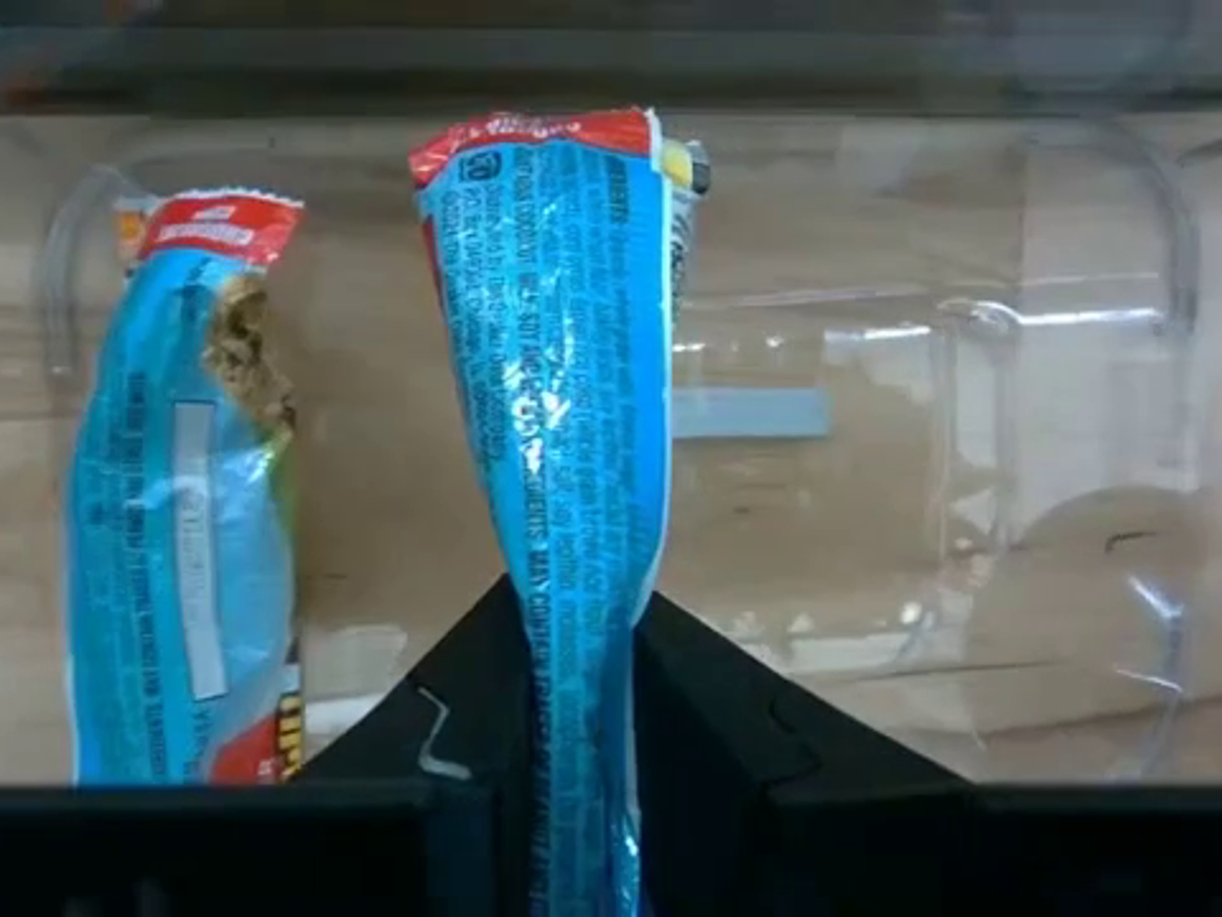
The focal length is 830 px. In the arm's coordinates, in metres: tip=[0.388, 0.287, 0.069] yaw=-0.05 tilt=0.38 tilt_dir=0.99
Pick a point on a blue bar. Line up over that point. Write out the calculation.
Blue bar: at (581, 676)
Spot straight below the gripper: (498, 558)
Gap right in the picture ≈ -0.006 m, after correcting for the viewing angle (in raw pixels, the point is right of the landing spot)
Gap up in the picture ≈ -0.001 m
Picture right, in the arm's axes = (cos(yaw), sin(yaw)) = (cos(-0.05), sin(-0.05)) = (0.999, -0.050)
Picture up, in the arm's axes = (-sin(yaw), cos(yaw)) = (0.050, 0.999)
Move = gap right × picture right + gap up × picture up = -0.006 × (0.999, -0.050) + (-0.001) × (0.050, 0.999) = (-0.006, -0.001) m
Target = tip + move = (0.388, 0.287) + (-0.006, -0.001) = (0.382, 0.286) m
Distance to move = √((-0.006)² + (-0.001)²) = 0.006 m
Lined up to begin with (within 0.02 m)? 0.006 < 0.02, so yes
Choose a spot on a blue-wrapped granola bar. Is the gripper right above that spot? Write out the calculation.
Blue-wrapped granola bar: at (563, 357)
Spot straight below the gripper: (498, 558)
Gap right in the picture ≈ -0.007 m, after correcting for the viewing angle (in raw pixels, the point is right of the landing spot)
Gap up in the picture ≈ 0.032 m
Picture right, in the arm's axes = (cos(yaw), sin(yaw)) = (cos(-0.05), sin(-0.05)) = (0.999, -0.050)
Picture up, in the arm's axes = (-sin(yaw), cos(yaw)) = (0.050, 0.999)
Move = gap right × picture right + gap up × picture up = -0.007 × (0.999, -0.050) + 0.032 × (0.050, 0.999) = (-0.005, 0.032) m
Target = tip + move = (0.388, 0.287) + (-0.005, 0.032) = (0.383, 0.319) m
Distance to move = √((-0.005)² + 0.032²) = 0.032 m
Lined up (within 0.02 m)? 0.032 ≥ 0.02, so no
